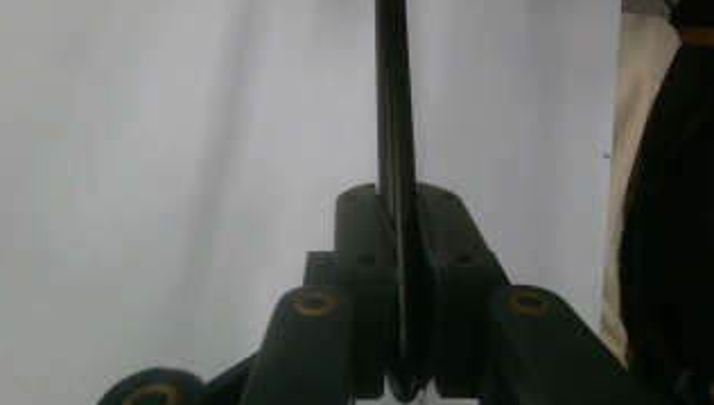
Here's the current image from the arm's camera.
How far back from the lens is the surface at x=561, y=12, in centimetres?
21.9 centimetres
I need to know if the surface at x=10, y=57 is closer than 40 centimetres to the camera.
yes
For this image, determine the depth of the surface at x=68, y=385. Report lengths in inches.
5.7 inches
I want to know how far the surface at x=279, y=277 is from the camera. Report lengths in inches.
6.5 inches
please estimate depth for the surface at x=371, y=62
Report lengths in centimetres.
19.8 centimetres
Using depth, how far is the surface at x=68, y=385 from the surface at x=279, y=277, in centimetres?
7.0 centimetres
